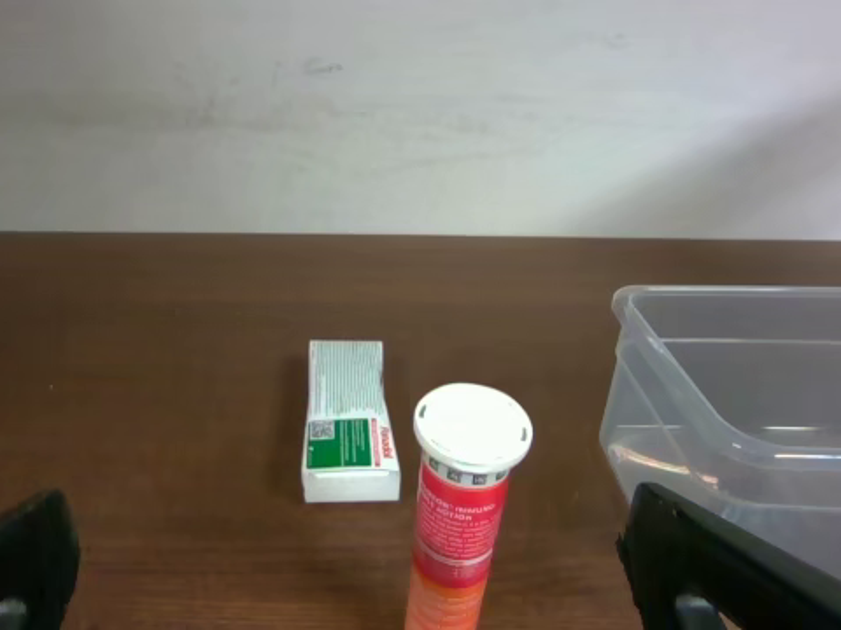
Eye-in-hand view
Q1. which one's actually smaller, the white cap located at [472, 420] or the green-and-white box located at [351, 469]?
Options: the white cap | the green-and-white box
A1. the white cap

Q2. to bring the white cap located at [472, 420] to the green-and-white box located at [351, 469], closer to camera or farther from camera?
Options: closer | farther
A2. farther

